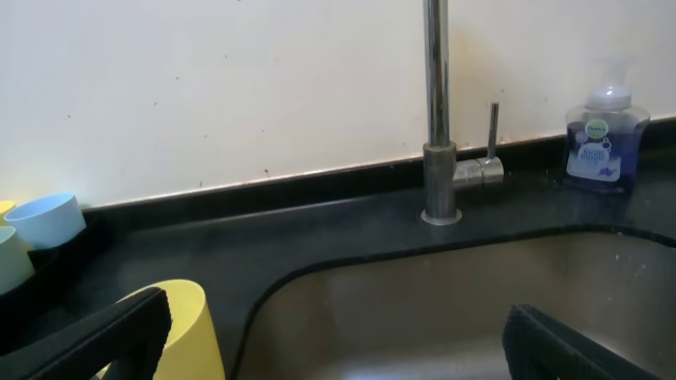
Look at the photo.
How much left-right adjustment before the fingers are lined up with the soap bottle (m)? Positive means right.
0.304

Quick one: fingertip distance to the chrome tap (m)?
0.326

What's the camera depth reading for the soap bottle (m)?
0.394

